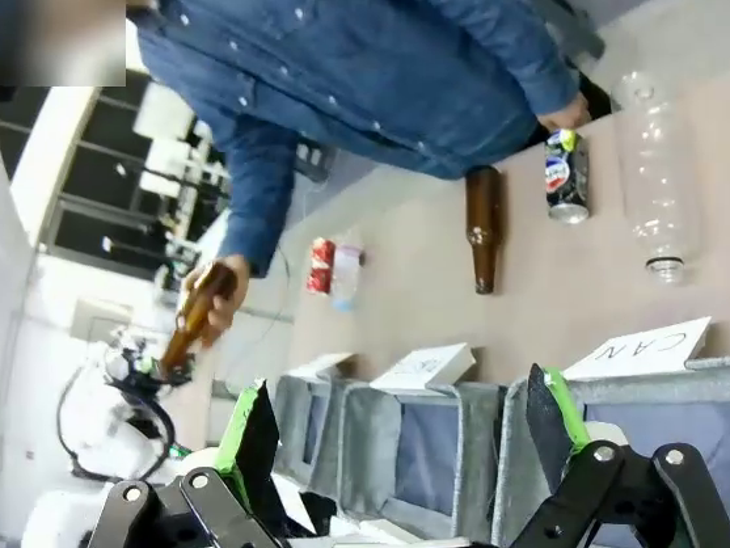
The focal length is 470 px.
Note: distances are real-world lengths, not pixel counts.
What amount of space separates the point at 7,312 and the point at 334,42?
17.991ft

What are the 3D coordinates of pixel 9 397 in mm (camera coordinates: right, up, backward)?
(-4171, -1436, -4350)

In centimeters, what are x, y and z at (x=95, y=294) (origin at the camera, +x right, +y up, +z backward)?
(-338.3, -25.1, -532.1)

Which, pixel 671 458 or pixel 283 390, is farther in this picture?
pixel 283 390

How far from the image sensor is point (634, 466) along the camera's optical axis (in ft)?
0.299

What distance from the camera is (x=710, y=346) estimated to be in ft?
1.248

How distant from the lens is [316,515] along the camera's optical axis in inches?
32.07

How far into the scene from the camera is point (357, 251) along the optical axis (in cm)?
101.3

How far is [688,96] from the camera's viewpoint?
0.446 m

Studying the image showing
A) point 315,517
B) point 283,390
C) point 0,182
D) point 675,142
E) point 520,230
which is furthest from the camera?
point 0,182

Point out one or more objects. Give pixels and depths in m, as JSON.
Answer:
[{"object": "dark can", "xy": [564, 175], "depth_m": 0.547}]

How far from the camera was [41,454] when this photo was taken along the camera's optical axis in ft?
14.302

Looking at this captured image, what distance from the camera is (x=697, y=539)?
0.063 m

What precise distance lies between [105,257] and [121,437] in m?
5.442

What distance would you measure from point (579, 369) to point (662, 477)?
358 millimetres

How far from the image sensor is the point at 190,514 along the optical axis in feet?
0.306

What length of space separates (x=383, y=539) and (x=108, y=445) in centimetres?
63.7

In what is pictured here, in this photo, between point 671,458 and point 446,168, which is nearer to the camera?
point 671,458
